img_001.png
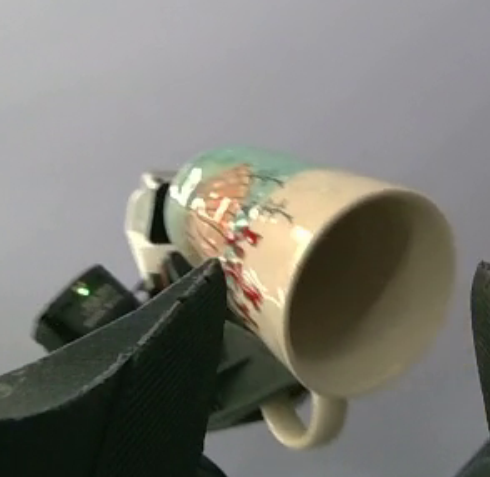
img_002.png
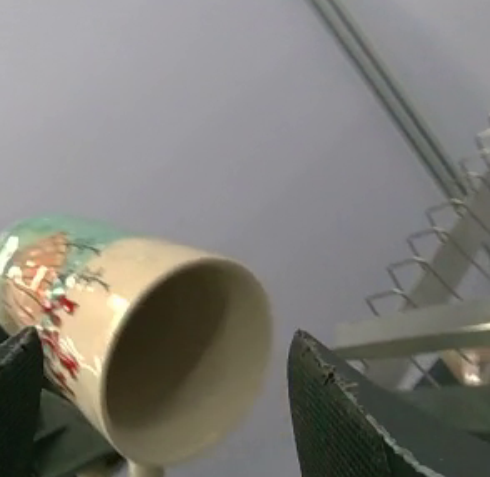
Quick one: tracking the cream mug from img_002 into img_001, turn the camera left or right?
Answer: right
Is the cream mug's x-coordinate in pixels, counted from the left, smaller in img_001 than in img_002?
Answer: no
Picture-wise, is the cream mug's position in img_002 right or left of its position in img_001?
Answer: left
